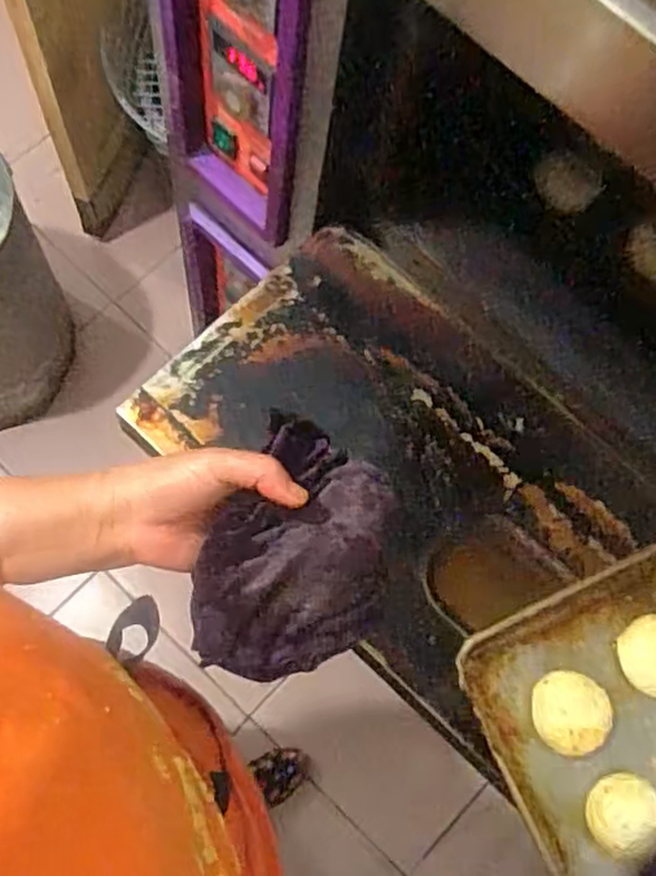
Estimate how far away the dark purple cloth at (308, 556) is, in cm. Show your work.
Edges: (280, 413), (280, 682)
True size ≈ 16.5 cm
Size in the image = 682 − 413 = 269 px
Focal length ≈ 730 px
Distance = focal length × true size / size in the image = 730 × 16.5 / 269 = 44.8 cm
